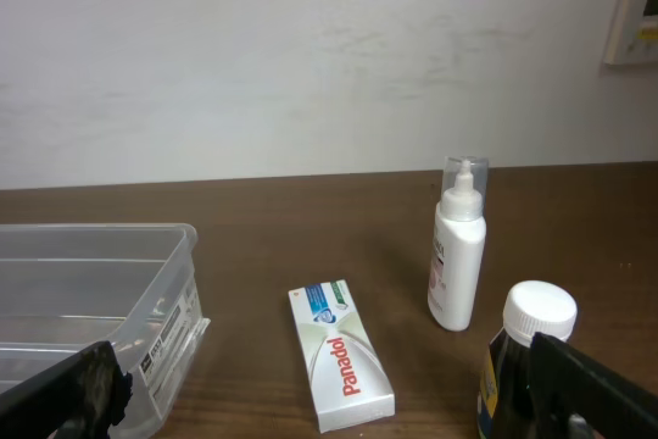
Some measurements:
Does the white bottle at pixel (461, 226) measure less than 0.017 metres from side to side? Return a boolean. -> False
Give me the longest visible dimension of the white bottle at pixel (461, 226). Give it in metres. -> 0.14
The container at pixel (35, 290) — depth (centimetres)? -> 36
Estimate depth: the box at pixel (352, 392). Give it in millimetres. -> 256
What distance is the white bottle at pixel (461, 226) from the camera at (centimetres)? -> 28
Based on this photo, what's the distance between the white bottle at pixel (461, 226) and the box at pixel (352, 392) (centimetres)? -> 14
